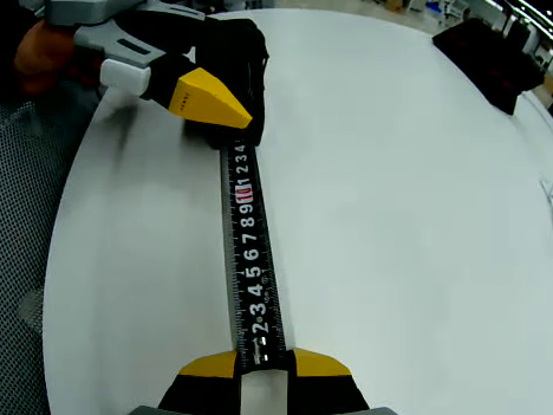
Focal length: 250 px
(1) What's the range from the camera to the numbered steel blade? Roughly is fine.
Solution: 12 cm
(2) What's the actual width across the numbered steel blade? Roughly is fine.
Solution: 2 cm
